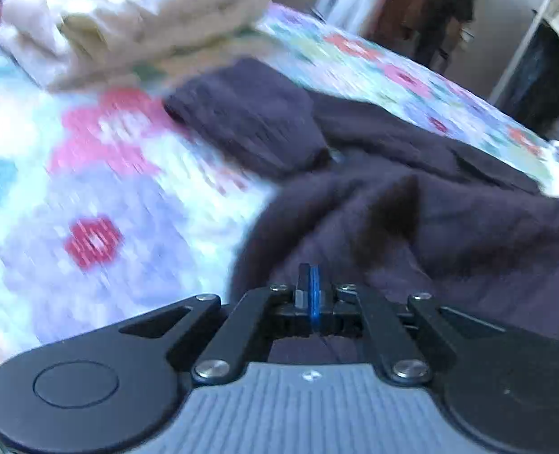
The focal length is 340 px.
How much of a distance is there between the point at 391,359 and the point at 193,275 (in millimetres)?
160

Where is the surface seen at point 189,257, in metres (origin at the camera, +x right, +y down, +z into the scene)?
(-0.058, 0.020, 0.213)

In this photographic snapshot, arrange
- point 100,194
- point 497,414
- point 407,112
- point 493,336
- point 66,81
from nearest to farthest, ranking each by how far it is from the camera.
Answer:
point 497,414 < point 493,336 < point 100,194 < point 66,81 < point 407,112

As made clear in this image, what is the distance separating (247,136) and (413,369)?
23.7 centimetres

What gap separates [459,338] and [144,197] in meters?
0.221

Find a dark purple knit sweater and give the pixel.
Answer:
(462,220)

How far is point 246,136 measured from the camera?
0.268 metres

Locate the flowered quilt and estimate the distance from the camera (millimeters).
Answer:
(94,194), 223 millimeters

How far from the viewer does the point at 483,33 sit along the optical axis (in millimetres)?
1115

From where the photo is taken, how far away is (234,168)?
10.57 inches

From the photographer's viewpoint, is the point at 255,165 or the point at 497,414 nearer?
the point at 497,414

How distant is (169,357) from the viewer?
0.074 metres

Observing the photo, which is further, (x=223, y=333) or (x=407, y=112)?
(x=407, y=112)

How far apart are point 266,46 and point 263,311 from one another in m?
0.430

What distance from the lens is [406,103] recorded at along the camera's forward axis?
424 mm

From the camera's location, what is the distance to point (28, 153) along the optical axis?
22.4 cm

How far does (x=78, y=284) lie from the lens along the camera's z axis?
0.183 m

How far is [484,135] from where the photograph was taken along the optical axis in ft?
1.443

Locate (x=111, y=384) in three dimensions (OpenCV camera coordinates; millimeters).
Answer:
(-36, 34, 59)
